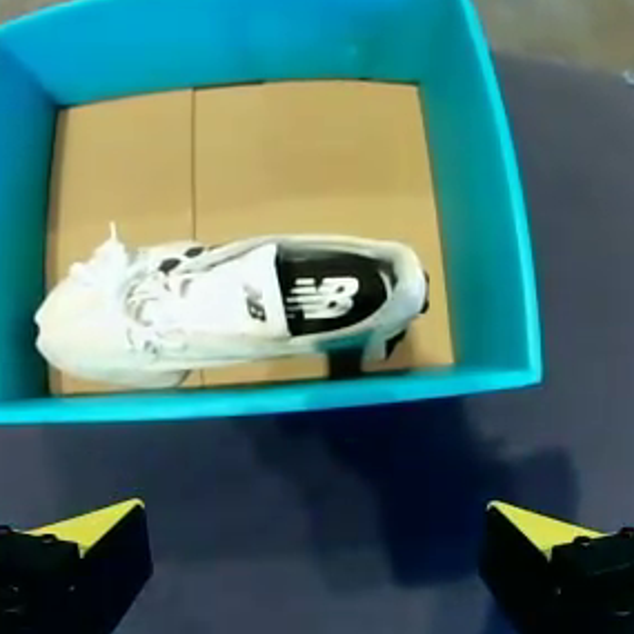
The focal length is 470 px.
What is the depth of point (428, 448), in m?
0.387
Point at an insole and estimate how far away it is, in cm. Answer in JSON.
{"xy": [334, 292], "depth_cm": 33.3}
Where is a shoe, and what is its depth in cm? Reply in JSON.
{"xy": [136, 317], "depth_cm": 28.6}
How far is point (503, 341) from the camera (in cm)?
28.7
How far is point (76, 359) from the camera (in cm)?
30.7
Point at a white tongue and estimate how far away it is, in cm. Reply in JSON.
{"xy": [230, 299], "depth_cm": 27.1}
